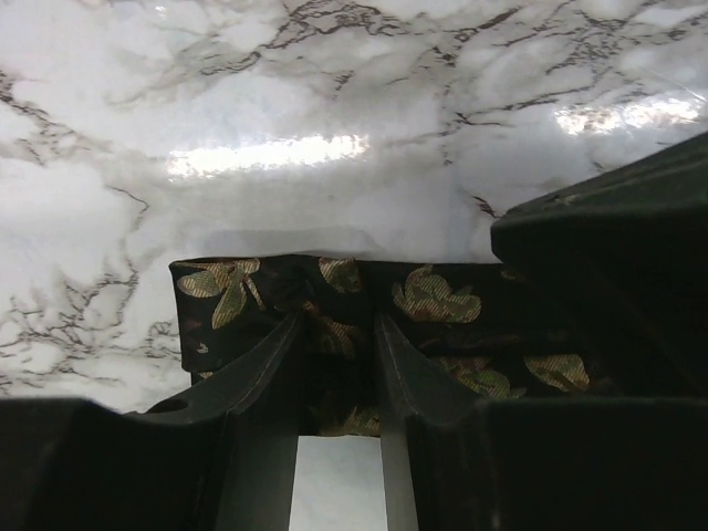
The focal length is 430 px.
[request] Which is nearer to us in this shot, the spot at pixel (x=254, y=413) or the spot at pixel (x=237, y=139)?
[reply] The spot at pixel (x=254, y=413)
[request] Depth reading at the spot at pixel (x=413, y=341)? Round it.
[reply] 0.15 meters
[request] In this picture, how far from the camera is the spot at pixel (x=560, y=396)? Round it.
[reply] 0.15 meters
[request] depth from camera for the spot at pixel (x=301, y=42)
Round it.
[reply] 0.14 meters
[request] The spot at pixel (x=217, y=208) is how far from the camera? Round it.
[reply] 0.16 meters
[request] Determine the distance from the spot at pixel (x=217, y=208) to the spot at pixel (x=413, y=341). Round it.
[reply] 0.08 meters
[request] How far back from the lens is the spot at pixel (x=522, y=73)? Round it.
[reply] 0.14 meters
